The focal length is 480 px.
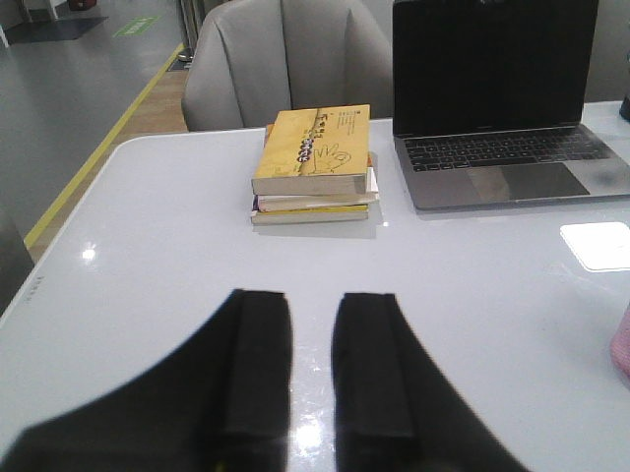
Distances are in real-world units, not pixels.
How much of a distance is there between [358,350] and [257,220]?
0.542m

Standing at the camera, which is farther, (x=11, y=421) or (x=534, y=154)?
(x=534, y=154)

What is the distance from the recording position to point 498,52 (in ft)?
2.420

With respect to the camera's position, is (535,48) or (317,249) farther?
(535,48)

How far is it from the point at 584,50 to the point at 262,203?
21.31 inches

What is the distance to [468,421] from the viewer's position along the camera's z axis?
0.075m

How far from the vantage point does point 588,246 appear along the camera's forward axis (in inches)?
21.66

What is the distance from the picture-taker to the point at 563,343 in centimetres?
44.4

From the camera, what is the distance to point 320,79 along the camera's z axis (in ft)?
3.605

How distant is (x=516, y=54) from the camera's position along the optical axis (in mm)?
739

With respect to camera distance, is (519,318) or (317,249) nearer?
(519,318)

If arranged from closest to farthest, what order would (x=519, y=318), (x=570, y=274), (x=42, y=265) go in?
(x=519, y=318) < (x=570, y=274) < (x=42, y=265)

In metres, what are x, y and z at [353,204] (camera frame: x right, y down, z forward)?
(0.049, -0.013, 0.619)

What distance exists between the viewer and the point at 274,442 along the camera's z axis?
74 mm

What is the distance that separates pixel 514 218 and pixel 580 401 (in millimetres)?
253

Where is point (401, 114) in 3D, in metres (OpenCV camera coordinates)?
(0.137, -0.160, 0.775)

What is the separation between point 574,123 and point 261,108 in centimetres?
64.5

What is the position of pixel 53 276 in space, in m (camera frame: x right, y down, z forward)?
(-0.310, 0.074, 0.575)

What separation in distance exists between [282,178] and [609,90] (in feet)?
2.567

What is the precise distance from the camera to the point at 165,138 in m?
0.867

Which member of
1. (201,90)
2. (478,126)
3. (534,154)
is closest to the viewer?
(534,154)

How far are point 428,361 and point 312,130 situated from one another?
2.077 ft

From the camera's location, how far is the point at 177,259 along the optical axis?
1.917 feet
